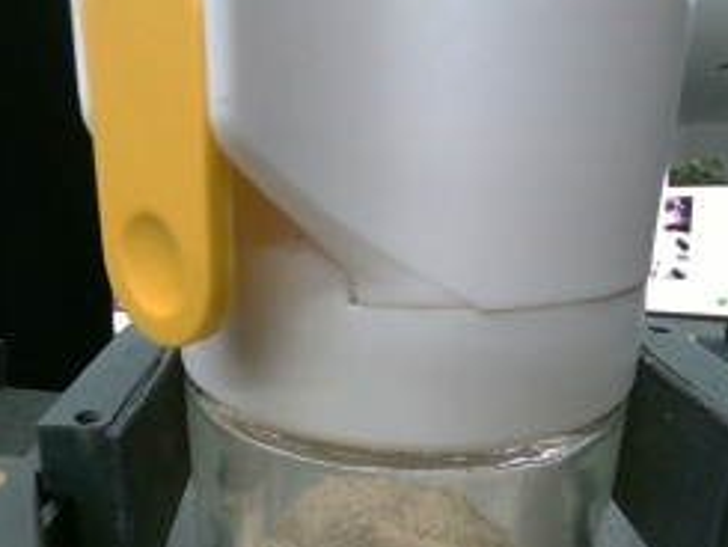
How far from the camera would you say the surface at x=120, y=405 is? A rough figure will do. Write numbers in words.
seventy-two millimetres
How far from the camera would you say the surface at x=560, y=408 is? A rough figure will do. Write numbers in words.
sixty-seven millimetres
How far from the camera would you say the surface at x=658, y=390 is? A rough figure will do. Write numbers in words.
eighty-four millimetres
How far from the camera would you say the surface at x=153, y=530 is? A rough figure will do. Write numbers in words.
seventy-seven millimetres
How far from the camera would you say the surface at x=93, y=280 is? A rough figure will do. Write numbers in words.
one thousand two hundred sixty millimetres
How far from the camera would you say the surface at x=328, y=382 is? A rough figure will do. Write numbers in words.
sixty-three millimetres
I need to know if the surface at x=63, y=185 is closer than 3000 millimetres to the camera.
yes
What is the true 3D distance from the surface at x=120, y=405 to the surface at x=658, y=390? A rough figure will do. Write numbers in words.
sixty-seven millimetres
